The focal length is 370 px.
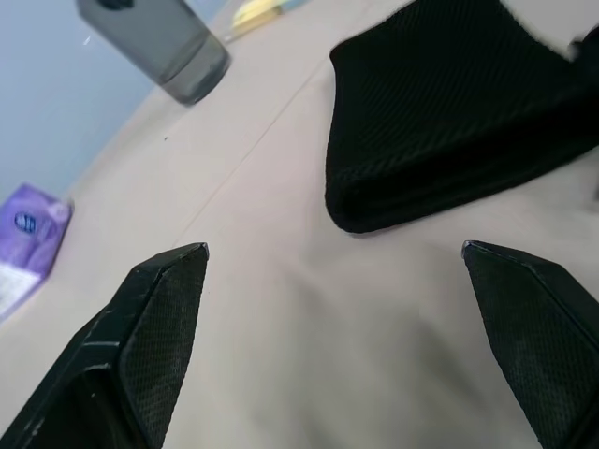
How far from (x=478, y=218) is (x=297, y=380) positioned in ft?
0.28

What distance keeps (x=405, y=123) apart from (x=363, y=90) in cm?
4.5

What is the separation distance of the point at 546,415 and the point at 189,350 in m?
0.07

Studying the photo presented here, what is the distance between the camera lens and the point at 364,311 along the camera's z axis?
0.428ft

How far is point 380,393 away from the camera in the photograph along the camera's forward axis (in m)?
0.11

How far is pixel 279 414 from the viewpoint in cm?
12.9

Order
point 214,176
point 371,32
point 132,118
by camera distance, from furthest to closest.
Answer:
point 132,118 > point 214,176 > point 371,32

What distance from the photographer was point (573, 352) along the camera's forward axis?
6.0cm

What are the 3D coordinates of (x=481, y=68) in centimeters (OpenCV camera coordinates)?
(6.8, -5.9, 13.8)

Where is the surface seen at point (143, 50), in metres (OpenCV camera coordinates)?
(-0.156, -0.175, 0.361)

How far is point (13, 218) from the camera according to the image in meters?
0.42

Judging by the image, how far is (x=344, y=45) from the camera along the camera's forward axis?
223mm

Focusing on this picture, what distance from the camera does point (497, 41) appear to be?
143 millimetres

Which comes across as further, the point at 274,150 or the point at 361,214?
the point at 274,150

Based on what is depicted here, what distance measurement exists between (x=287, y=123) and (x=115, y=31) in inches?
9.07

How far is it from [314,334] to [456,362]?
5.4cm

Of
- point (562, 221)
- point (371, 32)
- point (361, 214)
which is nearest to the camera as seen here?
point (562, 221)

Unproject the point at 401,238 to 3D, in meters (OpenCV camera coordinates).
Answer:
(0.037, 0.004, 0.138)

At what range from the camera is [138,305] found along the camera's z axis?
0.06 metres

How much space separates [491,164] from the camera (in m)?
0.12

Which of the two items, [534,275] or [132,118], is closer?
[534,275]

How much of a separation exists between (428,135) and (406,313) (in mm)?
61

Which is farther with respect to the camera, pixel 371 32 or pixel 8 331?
pixel 8 331
